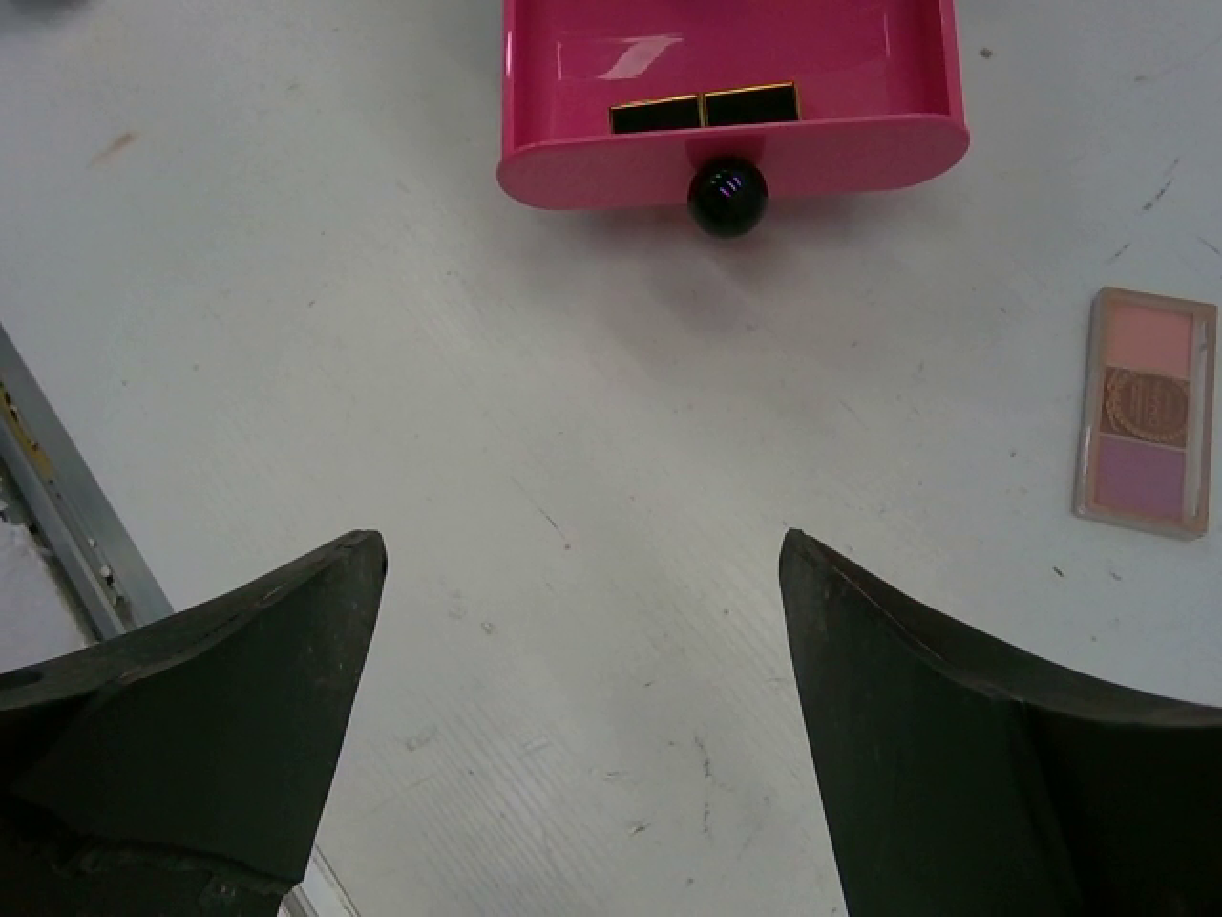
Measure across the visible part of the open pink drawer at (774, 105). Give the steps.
Physical size ≈ 17.1 cm
Edges: (503, 105), (963, 105)
Size in pixels = 963 − 503 = 460 px
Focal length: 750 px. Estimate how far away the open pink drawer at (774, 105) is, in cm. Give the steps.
Depth = focal length × physical size / size in pixels = 750 × 17.1 / 460 = 27.9 cm
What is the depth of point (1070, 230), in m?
0.35
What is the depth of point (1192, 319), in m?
0.32
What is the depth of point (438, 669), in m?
0.31
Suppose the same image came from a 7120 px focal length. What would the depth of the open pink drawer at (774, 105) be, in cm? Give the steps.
Depth = focal length × physical size / size in pixels = 7120 × 17.1 / 460 = 264.7 cm
